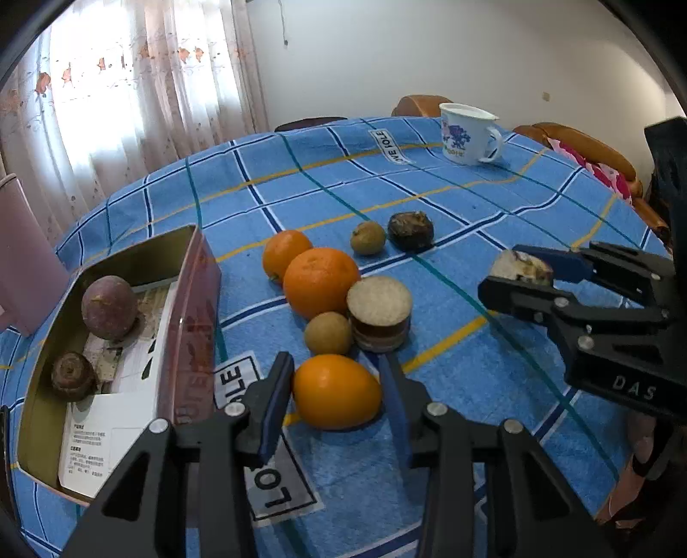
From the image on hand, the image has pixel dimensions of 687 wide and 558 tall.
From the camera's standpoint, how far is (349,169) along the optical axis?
13.53 inches

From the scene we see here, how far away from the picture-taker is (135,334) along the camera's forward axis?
164 millimetres

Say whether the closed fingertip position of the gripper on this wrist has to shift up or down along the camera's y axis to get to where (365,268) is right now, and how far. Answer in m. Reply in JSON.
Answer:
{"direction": "up", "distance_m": 0.054}

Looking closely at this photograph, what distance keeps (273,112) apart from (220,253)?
2.529 m

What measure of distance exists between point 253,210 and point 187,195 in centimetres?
13.2

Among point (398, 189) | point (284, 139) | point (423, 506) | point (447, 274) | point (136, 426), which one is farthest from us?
point (284, 139)

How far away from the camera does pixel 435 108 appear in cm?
108.4

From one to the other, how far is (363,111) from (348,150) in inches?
87.57

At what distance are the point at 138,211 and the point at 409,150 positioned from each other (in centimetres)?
45.1

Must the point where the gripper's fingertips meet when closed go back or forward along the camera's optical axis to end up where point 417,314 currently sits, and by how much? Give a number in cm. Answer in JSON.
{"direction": "forward", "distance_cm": 2.8}

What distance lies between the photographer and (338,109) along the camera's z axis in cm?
201.2

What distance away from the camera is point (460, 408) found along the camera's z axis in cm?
11.2

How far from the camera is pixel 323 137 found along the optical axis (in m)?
0.358

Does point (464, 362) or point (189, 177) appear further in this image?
point (189, 177)

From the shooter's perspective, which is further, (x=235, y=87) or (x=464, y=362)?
(x=235, y=87)

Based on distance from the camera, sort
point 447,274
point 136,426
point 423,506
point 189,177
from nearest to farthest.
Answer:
point 423,506 < point 136,426 < point 447,274 < point 189,177

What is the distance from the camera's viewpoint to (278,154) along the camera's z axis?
0.348 metres

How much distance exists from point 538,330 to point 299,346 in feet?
0.510

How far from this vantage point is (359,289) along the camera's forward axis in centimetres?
13.8

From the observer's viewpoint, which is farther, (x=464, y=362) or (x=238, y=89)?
(x=238, y=89)

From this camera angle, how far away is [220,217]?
28.1 centimetres

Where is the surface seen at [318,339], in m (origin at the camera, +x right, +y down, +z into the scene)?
(-0.009, 0.023, 0.129)

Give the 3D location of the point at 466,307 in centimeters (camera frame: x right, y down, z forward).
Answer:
(8.6, 0.9, 15.7)

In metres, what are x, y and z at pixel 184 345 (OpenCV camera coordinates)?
(-0.076, 0.026, 0.115)

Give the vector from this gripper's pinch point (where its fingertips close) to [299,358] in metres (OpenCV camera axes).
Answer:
(-0.020, 0.002, 0.013)

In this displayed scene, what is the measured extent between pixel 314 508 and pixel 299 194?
1.002ft

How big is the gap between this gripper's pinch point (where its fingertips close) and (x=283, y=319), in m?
0.051
